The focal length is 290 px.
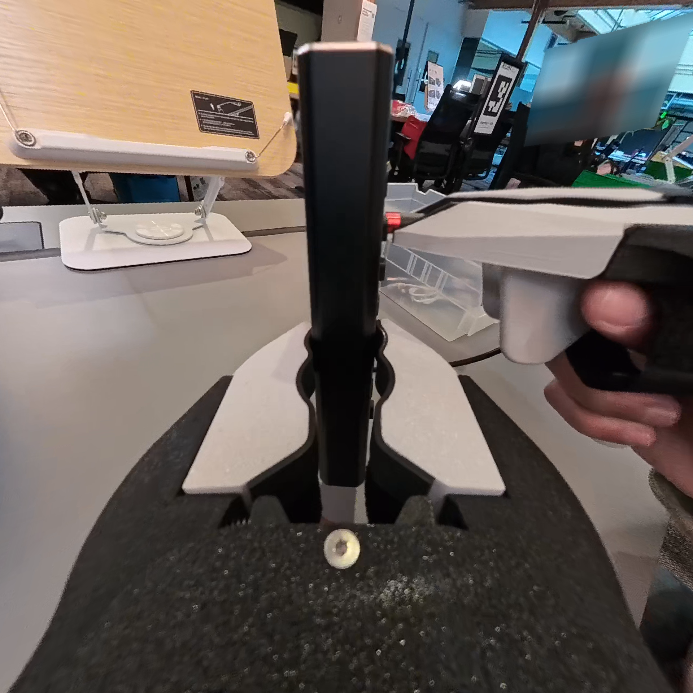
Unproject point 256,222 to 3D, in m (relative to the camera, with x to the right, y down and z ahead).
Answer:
(-0.165, -0.225, 0.530)

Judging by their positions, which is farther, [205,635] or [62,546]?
[62,546]

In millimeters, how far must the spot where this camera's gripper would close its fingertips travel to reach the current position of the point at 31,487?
211

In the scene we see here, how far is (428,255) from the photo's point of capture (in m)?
0.327

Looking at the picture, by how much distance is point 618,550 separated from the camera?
20.2 cm

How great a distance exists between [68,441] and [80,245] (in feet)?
0.991

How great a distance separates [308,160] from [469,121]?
3.323 metres

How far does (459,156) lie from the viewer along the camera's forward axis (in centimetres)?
279.3

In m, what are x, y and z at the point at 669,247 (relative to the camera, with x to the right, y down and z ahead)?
(0.082, -0.025, 0.074)

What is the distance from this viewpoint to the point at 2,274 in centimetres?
31.0

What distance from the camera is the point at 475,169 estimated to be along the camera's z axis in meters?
3.177

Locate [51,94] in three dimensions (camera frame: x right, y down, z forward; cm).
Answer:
(-26.1, -22.3, 25.7)

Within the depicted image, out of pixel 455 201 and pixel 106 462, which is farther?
pixel 106 462

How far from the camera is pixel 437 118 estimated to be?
238.0 centimetres

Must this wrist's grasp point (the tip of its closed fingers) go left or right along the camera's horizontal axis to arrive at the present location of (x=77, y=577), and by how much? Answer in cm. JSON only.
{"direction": "left", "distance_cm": 4.4}

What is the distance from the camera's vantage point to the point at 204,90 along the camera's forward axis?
1.058ft

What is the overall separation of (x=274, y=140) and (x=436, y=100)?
3.966 metres

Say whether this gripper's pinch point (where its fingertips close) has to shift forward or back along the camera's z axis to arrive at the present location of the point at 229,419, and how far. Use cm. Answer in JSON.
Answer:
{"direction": "back", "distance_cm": 6.5}

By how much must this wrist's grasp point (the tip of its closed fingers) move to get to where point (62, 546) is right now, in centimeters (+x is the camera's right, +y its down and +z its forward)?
(-15.1, 11.7, 1.3)

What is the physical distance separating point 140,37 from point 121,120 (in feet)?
0.275

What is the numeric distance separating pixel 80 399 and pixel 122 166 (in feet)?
0.762

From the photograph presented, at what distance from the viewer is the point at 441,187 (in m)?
3.600

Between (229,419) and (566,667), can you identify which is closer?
(566,667)

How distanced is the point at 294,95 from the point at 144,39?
3515mm

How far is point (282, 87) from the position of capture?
369 mm

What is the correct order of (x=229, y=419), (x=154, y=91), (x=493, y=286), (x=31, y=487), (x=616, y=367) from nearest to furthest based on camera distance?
(x=229, y=419) → (x=616, y=367) → (x=493, y=286) → (x=31, y=487) → (x=154, y=91)

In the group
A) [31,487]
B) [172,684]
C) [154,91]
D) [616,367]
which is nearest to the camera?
[172,684]
